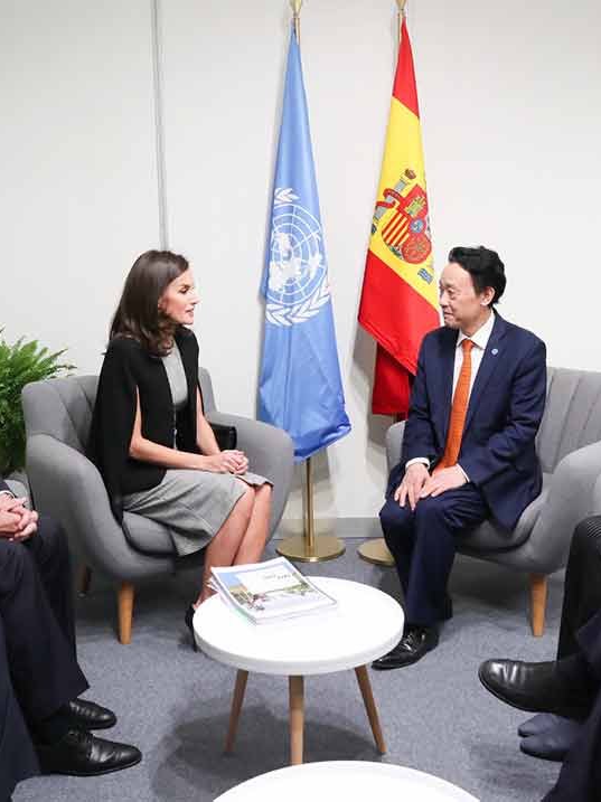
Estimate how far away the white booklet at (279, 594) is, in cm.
254.9
